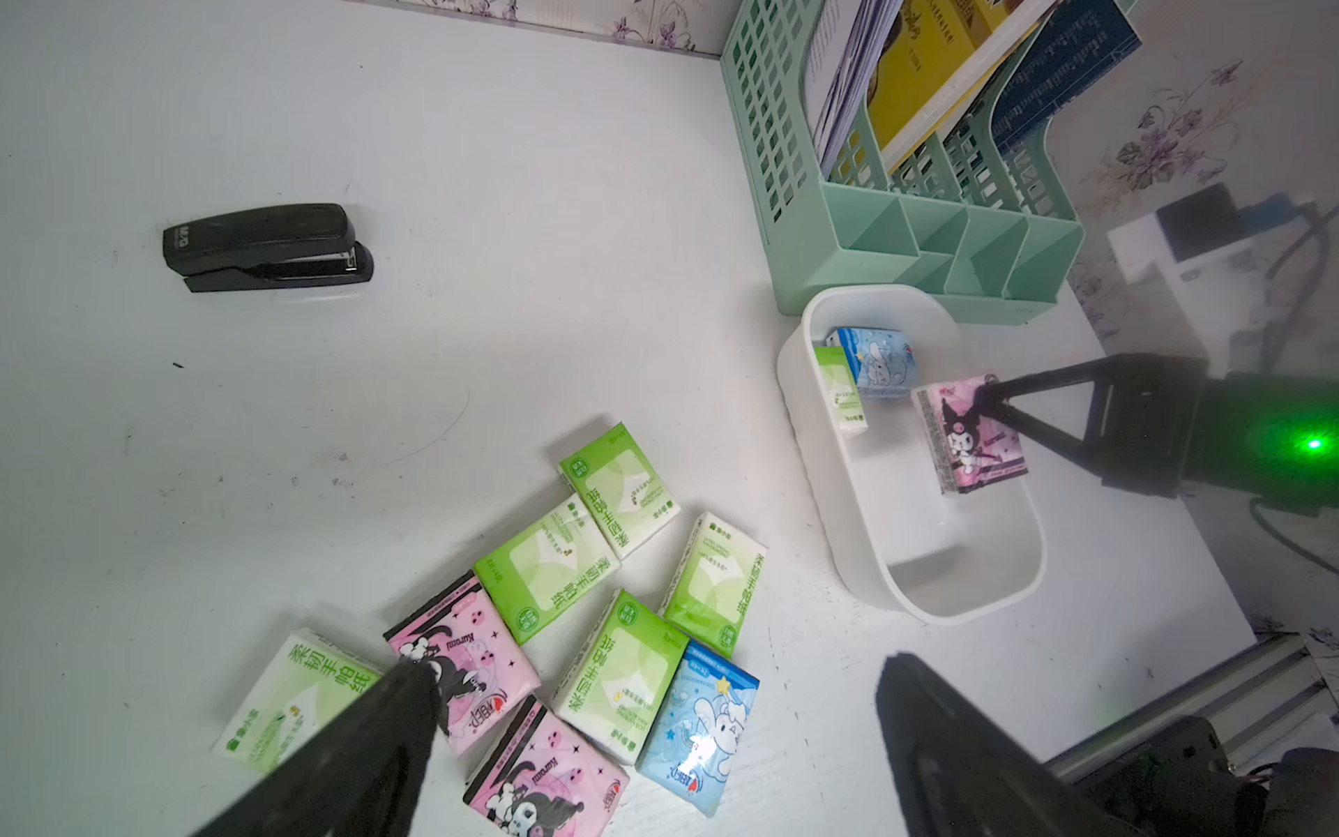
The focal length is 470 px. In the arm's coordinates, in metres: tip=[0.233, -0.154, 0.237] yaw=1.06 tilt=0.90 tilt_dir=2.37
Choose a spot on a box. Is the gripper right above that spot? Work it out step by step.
Box: pixel (713, 585)
Spot straight below the gripper: (550, 638)
Gap right in the picture ≈ 0.099 m
Gap up in the picture ≈ 0.029 m
Picture right, in the arm's axes = (cos(yaw), sin(yaw)) = (cos(1.06), sin(1.06)) = (0.489, 0.872)
Picture up, in the arm's axes = (-sin(yaw), cos(yaw)) = (-0.872, 0.489)
Move = gap right * picture right + gap up * picture up = 0.099 * (0.489, 0.872) + 0.029 * (-0.872, 0.489) = (0.023, 0.101) m
Target = tip + move = (0.233, -0.154) + (0.023, 0.101) = (0.256, -0.053) m
Length of the move = sqrt(0.023^2 + 0.101^2) = 0.104 m
Lined up (within 0.02 m)? 0.104 >= 0.02, so no
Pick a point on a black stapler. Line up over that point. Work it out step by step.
Black stapler: pixel (267, 248)
Spot straight below the gripper: (550, 638)
Gap right in the picture ≈ -0.194 m
Gap up in the picture ≈ 0.212 m
Picture right, in the arm's axes = (cos(yaw), sin(yaw)) = (cos(1.06), sin(1.06)) = (0.489, 0.872)
Picture up, in the arm's axes = (-sin(yaw), cos(yaw)) = (-0.872, 0.489)
Move = gap right * picture right + gap up * picture up = -0.194 * (0.489, 0.872) + 0.212 * (-0.872, 0.489) = (-0.280, -0.066) m
Target = tip + move = (0.233, -0.154) + (-0.280, -0.066) = (-0.047, -0.220) m
Length of the move = sqrt((-0.280)^2 + (-0.066)^2) = 0.288 m
Lined up to begin with (within 0.02 m)? 0.288 >= 0.02, so no
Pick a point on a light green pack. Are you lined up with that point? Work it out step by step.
Light green pack: pixel (611, 690)
Spot straight below the gripper: (550, 638)
Gap right in the picture ≈ 0.033 m
Gap up in the picture ≈ -0.025 m
Picture right, in the arm's axes = (cos(yaw), sin(yaw)) = (cos(1.06), sin(1.06)) = (0.489, 0.872)
Picture up, in the arm's axes = (-sin(yaw), cos(yaw)) = (-0.872, 0.489)
Move = gap right * picture right + gap up * picture up = 0.033 * (0.489, 0.872) + (-0.025) * (-0.872, 0.489) = (0.038, 0.017) m
Target = tip + move = (0.233, -0.154) + (0.038, 0.017) = (0.271, -0.137) m
Length of the move = sqrt(0.038^2 + 0.017^2) = 0.042 m
Lined up (within 0.02 m)? 0.042 >= 0.02, so no
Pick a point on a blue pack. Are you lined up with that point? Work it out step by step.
Blue pack: pixel (690, 748)
Spot straight below the gripper: (550, 638)
Gap right in the picture ≈ 0.081 m
Gap up in the picture ≈ -0.055 m
Picture right, in the arm's axes = (cos(yaw), sin(yaw)) = (cos(1.06), sin(1.06)) = (0.489, 0.872)
Picture up, in the arm's axes = (-sin(yaw), cos(yaw)) = (-0.872, 0.489)
Move = gap right * picture right + gap up * picture up = 0.081 * (0.489, 0.872) + (-0.055) * (-0.872, 0.489) = (0.088, 0.044) m
Target = tip + move = (0.233, -0.154) + (0.088, 0.044) = (0.321, -0.110) m
Length of the move = sqrt(0.088^2 + 0.044^2) = 0.098 m
Lined up (within 0.02 m)? 0.098 >= 0.02, so no
